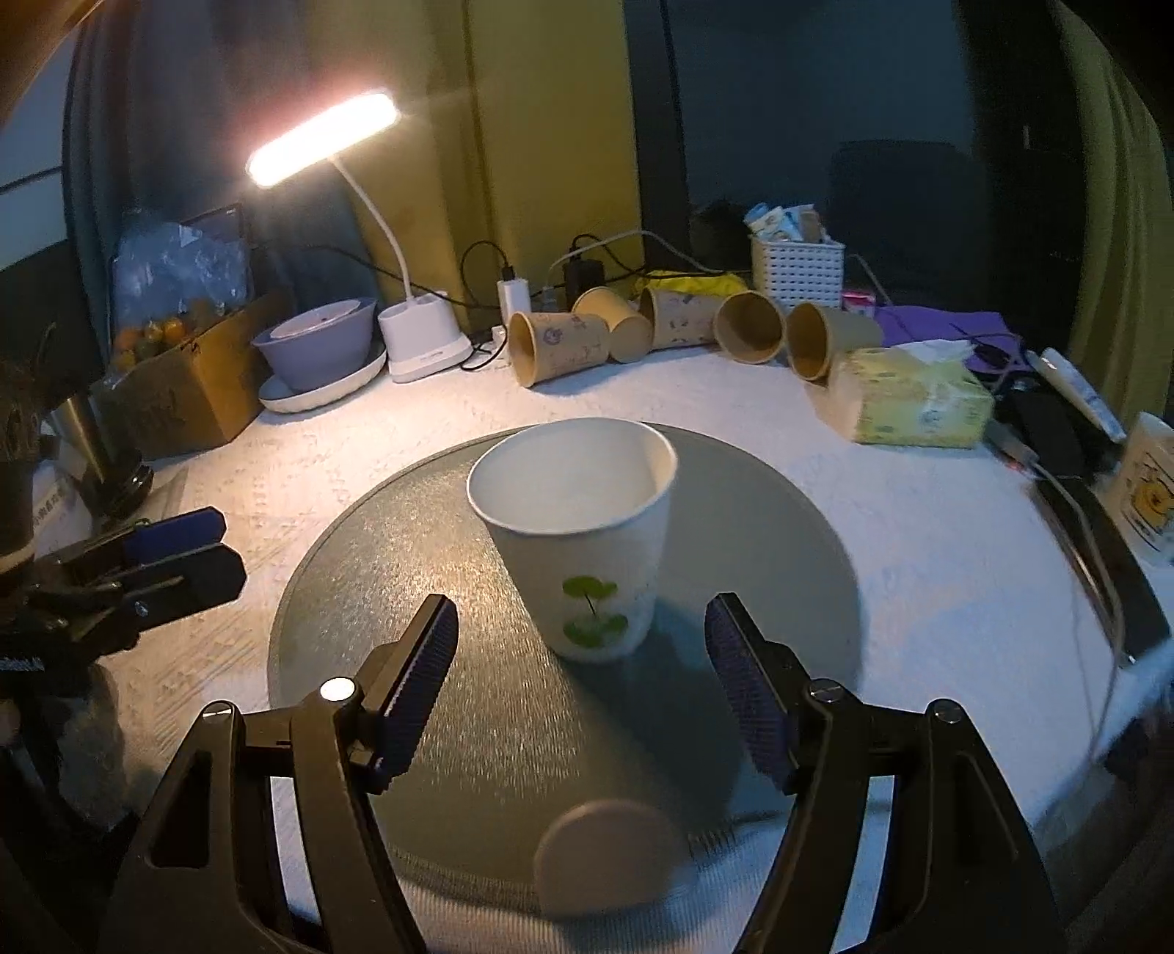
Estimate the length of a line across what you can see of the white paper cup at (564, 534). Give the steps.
Real size ≈ 5.8 cm
Endpoints: (483, 521), (662, 550)
Size in pixels = √((662 − 483)² + (550 − 521)²) = 181 px
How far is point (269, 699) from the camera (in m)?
0.166
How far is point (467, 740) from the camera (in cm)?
15.3
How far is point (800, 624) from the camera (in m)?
0.179
